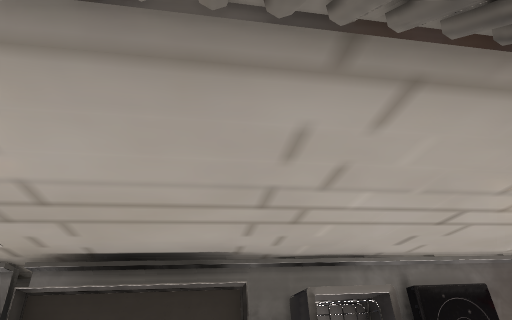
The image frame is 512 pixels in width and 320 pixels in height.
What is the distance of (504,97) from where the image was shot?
0.408 metres

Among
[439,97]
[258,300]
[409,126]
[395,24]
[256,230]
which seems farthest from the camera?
[258,300]

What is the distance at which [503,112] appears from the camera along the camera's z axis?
43.6 centimetres

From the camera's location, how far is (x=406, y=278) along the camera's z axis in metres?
1.205

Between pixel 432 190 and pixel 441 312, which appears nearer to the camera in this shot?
pixel 432 190

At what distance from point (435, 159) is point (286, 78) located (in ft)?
1.085

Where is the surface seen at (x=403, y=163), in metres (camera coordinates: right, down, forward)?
(0.243, 0.006, 0.550)

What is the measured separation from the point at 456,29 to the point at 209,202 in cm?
51.9

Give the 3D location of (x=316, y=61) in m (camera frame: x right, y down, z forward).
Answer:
(0.061, -0.100, 0.338)

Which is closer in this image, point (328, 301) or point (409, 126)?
point (409, 126)

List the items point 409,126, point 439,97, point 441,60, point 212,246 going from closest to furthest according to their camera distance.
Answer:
point 441,60, point 439,97, point 409,126, point 212,246

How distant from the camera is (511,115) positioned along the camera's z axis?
0.443 metres

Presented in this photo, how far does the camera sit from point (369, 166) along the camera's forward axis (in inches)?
21.75

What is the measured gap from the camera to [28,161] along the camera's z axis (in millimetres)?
479

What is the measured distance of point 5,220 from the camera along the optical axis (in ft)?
2.218

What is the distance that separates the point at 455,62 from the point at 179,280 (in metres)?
0.975

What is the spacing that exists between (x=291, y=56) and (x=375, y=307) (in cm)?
95.5

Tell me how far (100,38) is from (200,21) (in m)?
0.093

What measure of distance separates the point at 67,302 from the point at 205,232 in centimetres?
38.4

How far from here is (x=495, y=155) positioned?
0.543 meters

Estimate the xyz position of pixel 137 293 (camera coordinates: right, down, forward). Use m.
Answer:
(-0.306, 0.345, 0.862)

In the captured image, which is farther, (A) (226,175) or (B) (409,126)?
(A) (226,175)

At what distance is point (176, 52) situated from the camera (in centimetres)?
31.8
